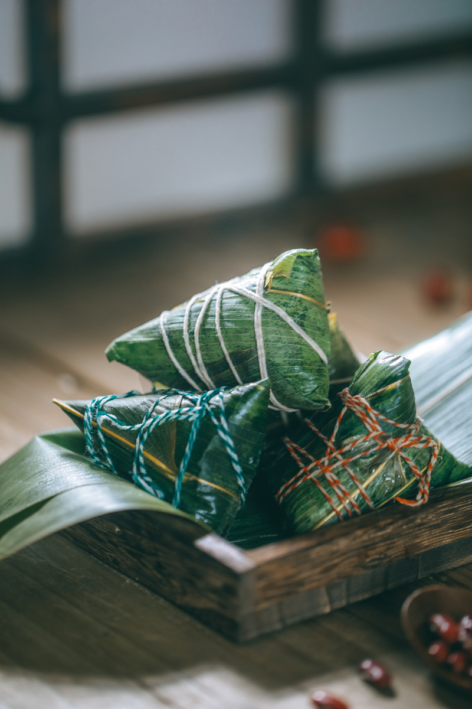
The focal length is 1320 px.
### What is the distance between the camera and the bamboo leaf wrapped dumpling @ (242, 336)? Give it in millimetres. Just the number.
568

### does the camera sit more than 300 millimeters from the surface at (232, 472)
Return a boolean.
true

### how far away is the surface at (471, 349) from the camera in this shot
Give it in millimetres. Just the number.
674

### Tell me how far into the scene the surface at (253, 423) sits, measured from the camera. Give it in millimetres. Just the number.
546

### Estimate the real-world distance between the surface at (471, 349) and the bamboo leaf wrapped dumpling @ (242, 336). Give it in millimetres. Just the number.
158

